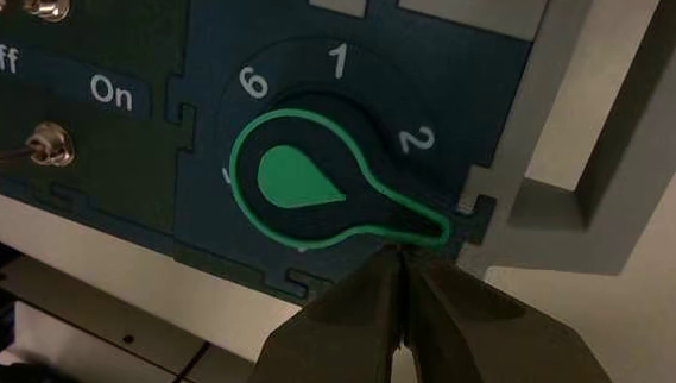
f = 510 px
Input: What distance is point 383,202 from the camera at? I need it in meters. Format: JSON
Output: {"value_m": 0.137}
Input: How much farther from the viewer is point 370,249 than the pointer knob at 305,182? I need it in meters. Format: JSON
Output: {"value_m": 0.027}
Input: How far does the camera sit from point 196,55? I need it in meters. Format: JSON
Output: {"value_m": 0.156}
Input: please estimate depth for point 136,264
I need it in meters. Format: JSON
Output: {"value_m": 0.325}
